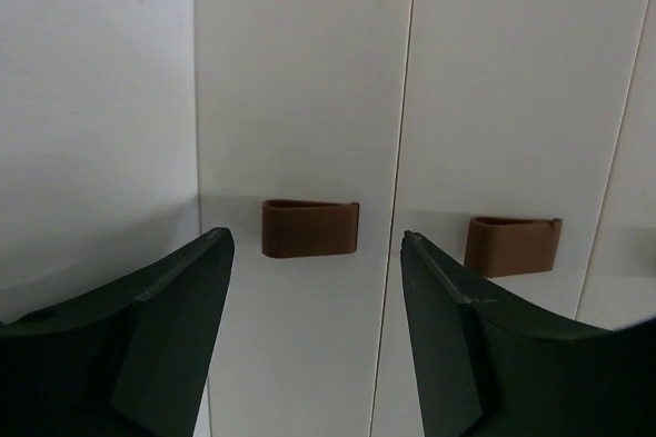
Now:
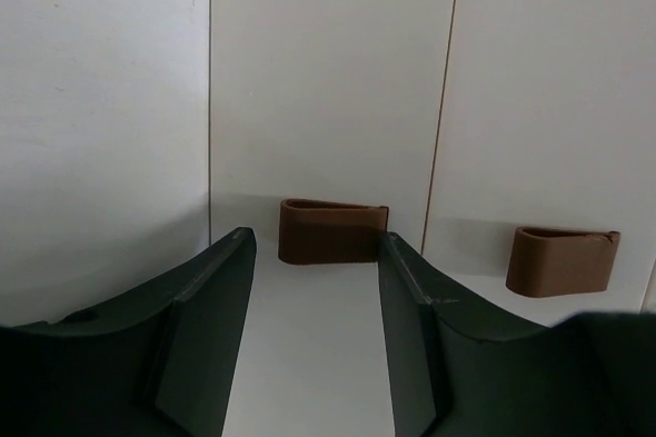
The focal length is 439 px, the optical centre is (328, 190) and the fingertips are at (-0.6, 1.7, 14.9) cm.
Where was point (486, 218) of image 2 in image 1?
[445, 209]
